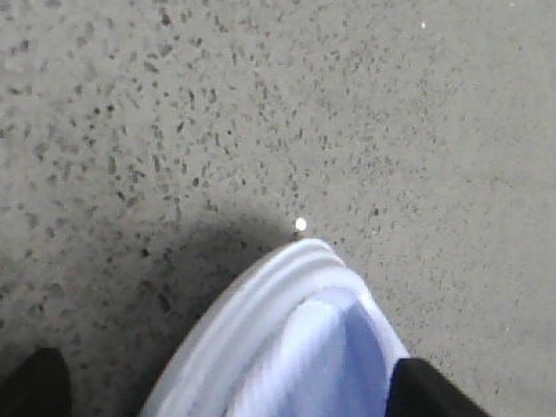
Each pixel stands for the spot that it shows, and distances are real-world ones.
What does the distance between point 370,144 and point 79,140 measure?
11.9 centimetres

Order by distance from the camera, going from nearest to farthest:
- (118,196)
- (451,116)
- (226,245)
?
1. (118,196)
2. (226,245)
3. (451,116)

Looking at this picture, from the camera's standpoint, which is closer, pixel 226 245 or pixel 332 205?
pixel 226 245

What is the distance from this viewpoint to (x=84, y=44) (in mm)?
124

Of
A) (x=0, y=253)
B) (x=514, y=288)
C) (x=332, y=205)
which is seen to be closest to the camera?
(x=0, y=253)

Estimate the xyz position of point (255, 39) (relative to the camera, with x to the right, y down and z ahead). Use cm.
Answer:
(-0.6, -4.3, 16.6)

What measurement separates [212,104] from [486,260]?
0.220 m

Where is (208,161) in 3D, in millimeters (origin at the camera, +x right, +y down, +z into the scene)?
(-17, -11, 156)

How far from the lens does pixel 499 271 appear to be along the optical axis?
35.1 cm

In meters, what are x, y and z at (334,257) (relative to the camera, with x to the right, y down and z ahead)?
(0.013, 0.012, 0.159)

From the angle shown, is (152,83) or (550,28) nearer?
(152,83)

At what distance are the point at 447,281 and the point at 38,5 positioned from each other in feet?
0.730

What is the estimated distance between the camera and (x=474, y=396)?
0.338 m

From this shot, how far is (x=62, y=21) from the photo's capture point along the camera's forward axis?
0.119 meters

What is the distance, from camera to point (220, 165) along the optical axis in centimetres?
15.9

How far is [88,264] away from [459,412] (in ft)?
0.242

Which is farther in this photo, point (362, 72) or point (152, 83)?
point (362, 72)

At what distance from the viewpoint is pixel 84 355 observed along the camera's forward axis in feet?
0.426

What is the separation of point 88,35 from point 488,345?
288 millimetres

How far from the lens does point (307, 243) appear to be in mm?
152

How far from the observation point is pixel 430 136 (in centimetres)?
26.1

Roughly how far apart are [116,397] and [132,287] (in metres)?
0.024

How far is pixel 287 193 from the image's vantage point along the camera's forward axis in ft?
0.604
